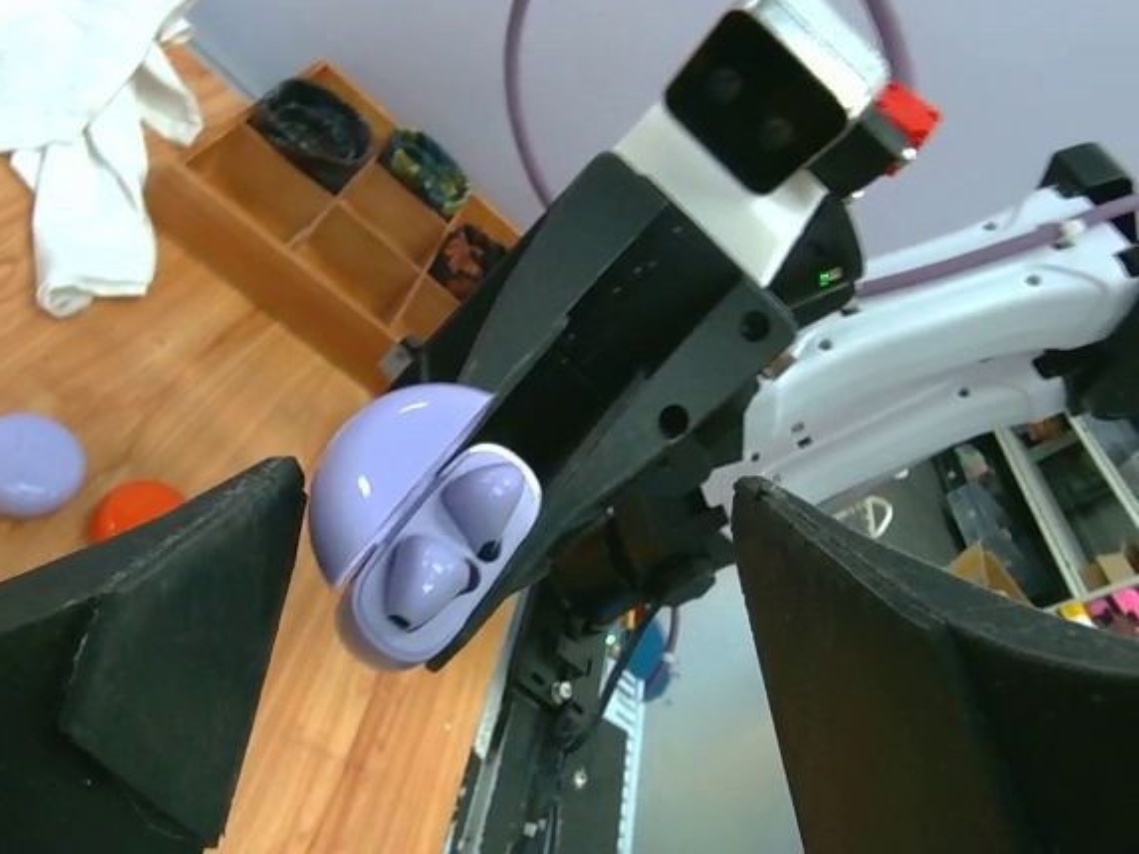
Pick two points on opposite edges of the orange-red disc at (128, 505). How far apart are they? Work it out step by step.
Real span ≈ 3.8 cm
Edge pixels: (92, 521), (171, 488)
Span in pixels = √((171 − 92)² + (521 − 488)²) = 86 px
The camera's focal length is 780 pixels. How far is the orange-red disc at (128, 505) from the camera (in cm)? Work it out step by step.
Distance from the camera = focal length × real span ÷ span in pixels = 780 × 3.8 ÷ 86 = 34.5 cm
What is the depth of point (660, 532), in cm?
47.1
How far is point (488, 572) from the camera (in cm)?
14.7
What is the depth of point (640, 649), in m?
0.572
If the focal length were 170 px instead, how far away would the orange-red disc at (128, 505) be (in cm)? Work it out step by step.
Distance from the camera = focal length × real span ÷ span in pixels = 170 × 3.8 ÷ 86 = 7.5 cm
